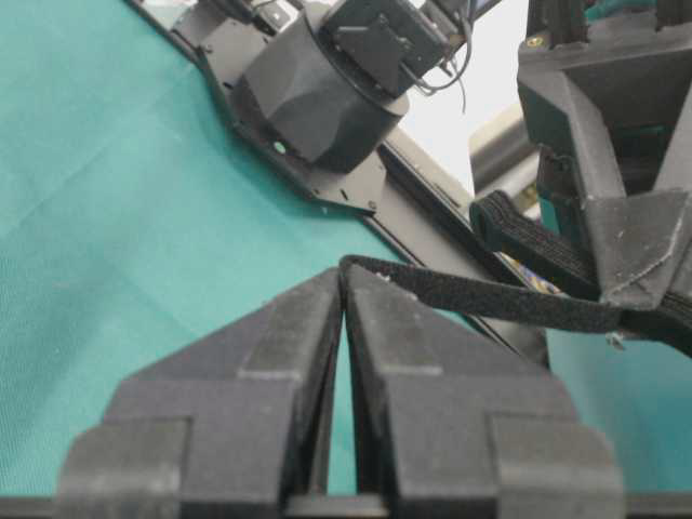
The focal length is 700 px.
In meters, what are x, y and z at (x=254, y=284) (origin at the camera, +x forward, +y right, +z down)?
(0.466, -0.057, 0.009)

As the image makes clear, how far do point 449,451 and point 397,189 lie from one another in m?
0.682

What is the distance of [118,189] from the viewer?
0.419m

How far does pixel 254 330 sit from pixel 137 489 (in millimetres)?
37

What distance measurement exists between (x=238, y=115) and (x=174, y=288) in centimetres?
19.3

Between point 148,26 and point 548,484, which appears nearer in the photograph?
point 548,484

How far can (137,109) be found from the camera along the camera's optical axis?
483mm

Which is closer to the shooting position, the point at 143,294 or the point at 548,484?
the point at 548,484

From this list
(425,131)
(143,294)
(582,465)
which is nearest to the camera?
(582,465)

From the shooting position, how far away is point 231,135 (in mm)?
559

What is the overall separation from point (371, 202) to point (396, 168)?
0.472 feet

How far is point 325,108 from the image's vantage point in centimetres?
56.1

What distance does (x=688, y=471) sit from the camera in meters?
0.555

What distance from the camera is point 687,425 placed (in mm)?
583

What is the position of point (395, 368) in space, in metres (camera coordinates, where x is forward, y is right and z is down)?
(0.094, 0.007, 0.013)

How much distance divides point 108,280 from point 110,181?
7.6 centimetres

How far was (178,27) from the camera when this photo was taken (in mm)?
584

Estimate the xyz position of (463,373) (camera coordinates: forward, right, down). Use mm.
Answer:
(92, 16, 13)

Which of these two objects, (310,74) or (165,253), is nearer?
(165,253)

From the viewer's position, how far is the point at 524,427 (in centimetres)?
8.0

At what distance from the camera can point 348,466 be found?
1.411 ft

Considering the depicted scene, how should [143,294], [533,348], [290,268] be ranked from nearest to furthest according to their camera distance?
[143,294], [290,268], [533,348]

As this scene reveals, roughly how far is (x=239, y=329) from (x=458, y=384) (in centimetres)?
3.9
